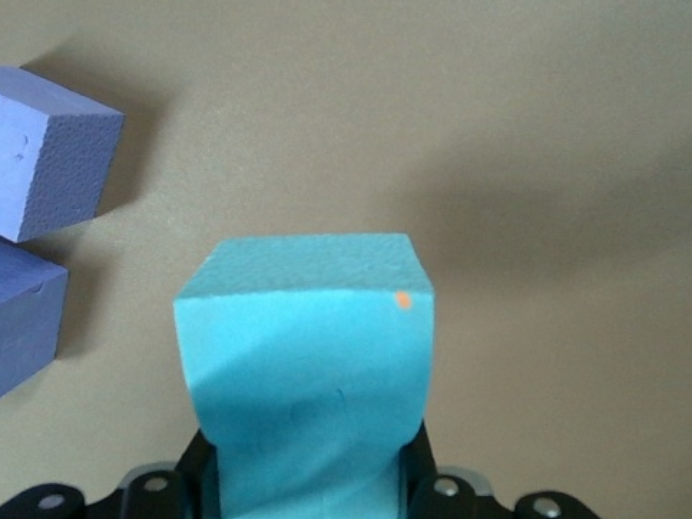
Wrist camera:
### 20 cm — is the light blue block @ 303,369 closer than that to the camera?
Yes

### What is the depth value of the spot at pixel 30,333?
Around 29.0 cm

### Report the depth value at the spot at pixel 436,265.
Around 27.4 cm

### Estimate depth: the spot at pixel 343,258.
Around 14.3 cm

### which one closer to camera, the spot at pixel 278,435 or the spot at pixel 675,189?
The spot at pixel 278,435

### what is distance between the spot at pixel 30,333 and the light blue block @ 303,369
Around 22.7 cm

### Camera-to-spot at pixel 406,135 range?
Around 25.9 cm

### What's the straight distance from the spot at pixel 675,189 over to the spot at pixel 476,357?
Around 12.1 cm

